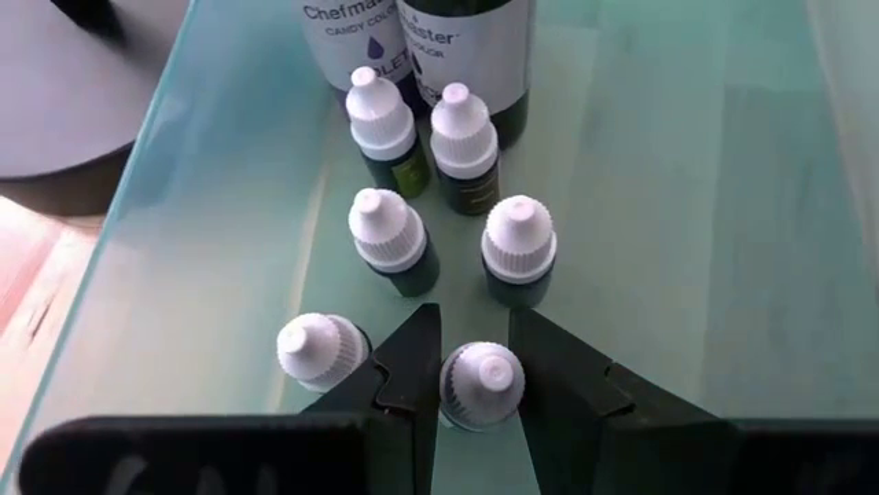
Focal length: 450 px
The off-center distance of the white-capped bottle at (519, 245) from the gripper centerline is 0.7cm right.
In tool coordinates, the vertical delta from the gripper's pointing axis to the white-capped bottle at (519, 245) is 2.4cm up.
